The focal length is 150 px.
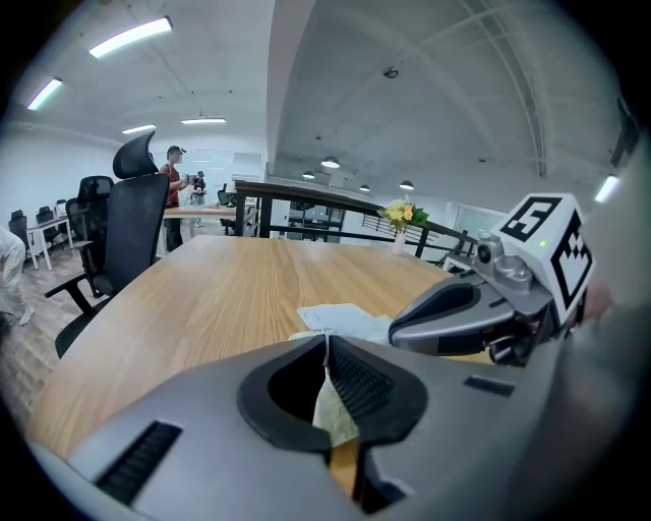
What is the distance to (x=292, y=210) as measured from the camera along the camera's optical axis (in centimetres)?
680.4

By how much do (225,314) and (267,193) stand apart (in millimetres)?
742

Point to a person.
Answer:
(175, 176)

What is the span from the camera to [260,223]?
2.774 ft

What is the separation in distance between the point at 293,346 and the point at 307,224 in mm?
7202

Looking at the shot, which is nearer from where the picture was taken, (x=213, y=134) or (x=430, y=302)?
(x=430, y=302)

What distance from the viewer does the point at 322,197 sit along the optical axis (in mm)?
878

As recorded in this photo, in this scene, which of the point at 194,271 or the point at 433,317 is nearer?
the point at 433,317

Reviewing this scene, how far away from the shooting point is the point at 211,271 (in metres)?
0.335

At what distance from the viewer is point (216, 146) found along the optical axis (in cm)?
345.0

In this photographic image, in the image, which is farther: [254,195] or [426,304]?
[254,195]

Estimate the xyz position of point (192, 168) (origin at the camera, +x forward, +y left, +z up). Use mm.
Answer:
(3420, 4060, 2846)

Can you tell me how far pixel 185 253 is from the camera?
392 millimetres

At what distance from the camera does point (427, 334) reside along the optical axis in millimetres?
102

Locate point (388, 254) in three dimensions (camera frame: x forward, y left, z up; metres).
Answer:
(0.805, -0.346, 0.032)

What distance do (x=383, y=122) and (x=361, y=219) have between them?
4.631m

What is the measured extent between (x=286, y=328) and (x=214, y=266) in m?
0.288

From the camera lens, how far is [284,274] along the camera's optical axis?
39.4 centimetres
